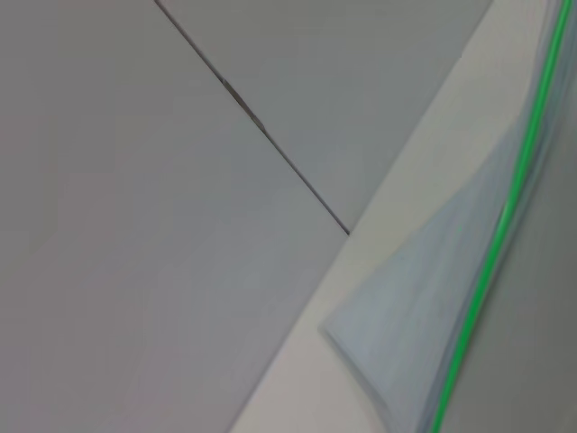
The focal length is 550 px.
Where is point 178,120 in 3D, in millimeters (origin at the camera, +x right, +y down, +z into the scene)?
(-70, -67, 372)

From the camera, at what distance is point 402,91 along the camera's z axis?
0.49 metres

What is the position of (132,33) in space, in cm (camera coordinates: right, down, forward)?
(-9.5, -11.7, 35.1)

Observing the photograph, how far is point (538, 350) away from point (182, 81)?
362mm

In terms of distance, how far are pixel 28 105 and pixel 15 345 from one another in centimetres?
13.8

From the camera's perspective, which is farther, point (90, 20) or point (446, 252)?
point (446, 252)

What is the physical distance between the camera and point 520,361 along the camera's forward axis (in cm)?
46.5

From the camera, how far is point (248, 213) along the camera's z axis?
40.8 centimetres

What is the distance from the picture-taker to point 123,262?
356mm

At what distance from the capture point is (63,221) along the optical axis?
1.090ft

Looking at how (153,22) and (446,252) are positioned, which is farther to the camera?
(446,252)

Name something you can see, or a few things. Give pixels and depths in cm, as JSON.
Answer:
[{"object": "bag", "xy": [424, 308], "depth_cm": 46.8}, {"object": "zipper", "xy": [491, 262], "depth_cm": 47.8}]

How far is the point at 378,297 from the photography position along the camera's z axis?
469 mm

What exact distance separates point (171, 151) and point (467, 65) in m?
0.30

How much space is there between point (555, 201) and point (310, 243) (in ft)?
0.74

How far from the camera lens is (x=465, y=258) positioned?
47.7cm

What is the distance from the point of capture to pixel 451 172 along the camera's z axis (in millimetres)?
489
